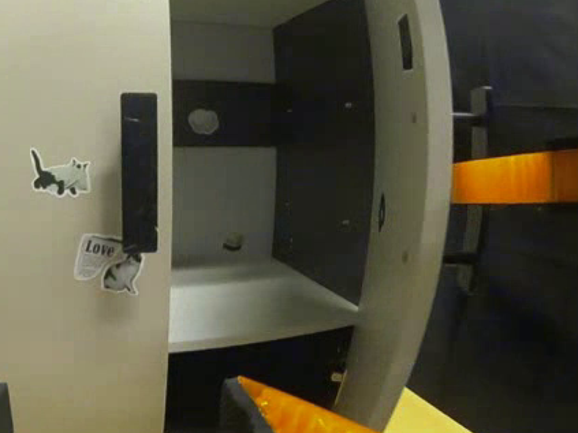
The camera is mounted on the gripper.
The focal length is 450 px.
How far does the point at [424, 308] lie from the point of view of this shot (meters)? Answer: ~0.431 meters
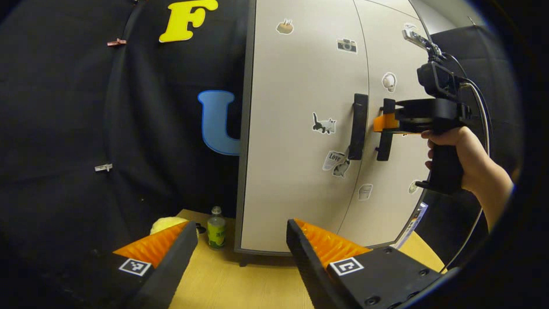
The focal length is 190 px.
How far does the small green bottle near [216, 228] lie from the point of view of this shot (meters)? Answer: ~0.571 meters
